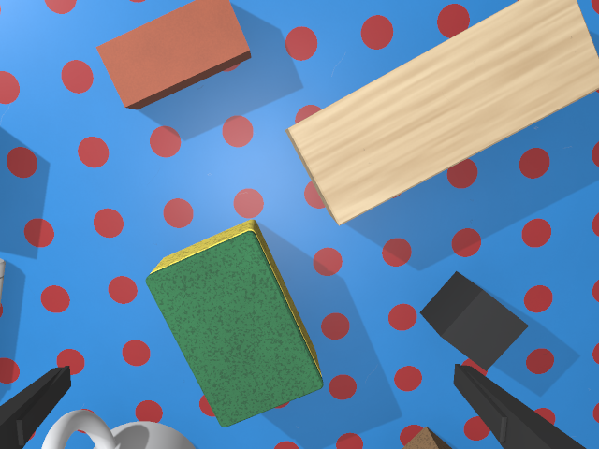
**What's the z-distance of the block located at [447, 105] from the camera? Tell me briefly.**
About 21 cm.

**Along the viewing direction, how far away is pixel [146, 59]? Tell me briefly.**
Estimated at 21 cm.

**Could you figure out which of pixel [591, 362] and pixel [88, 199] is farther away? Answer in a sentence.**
I'd go with pixel [591, 362].

